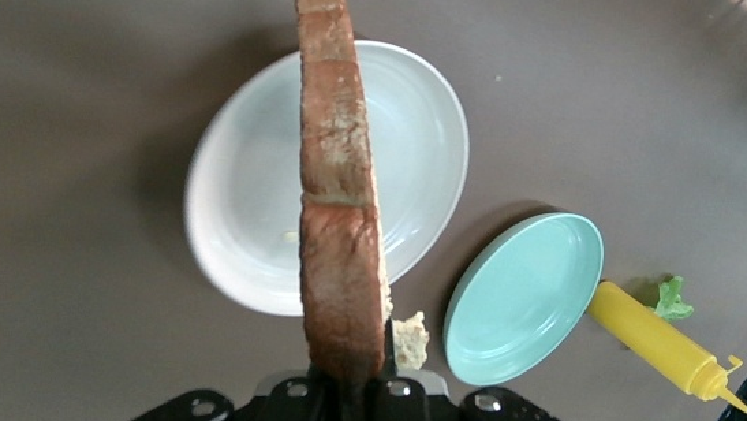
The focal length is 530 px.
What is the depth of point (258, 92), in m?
0.30
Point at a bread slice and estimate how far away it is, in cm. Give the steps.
Location: (346, 289)
Endpoints: (302, 187), (374, 182)
Size in pixels = √((374 − 302)² + (187 − 182)²) = 72 px
Real size ≈ 1.7 cm
Distance from the camera = focal length × real size / size in pixels = 530 × 1.7 / 72 = 12.5 cm
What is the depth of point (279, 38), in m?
0.32
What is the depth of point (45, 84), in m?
0.26
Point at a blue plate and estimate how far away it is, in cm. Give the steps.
Location: (525, 293)
Endpoints: (451, 367), (593, 225)
Size in pixels = √((593 − 451)² + (367 − 225)²) = 201 px
Real size ≈ 19.9 cm
Distance from the camera = focal length × real size / size in pixels = 530 × 19.9 / 201 = 52.5 cm
